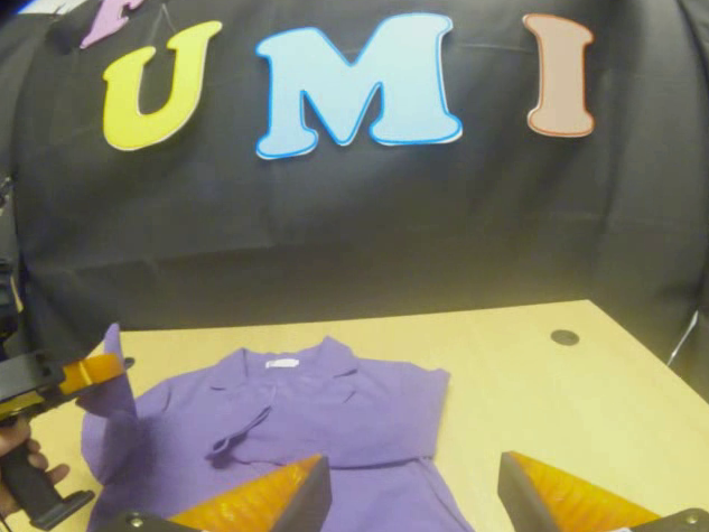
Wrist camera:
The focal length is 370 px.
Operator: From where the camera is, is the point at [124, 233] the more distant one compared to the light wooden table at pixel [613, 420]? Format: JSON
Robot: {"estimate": true}
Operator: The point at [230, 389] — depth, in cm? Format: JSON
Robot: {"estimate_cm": 45.6}
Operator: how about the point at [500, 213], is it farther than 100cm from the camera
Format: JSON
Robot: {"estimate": false}
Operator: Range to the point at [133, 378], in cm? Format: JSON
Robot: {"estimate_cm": 52.5}
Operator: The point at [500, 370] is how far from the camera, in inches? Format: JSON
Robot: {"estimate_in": 17.7}
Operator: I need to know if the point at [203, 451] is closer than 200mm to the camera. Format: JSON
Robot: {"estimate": false}
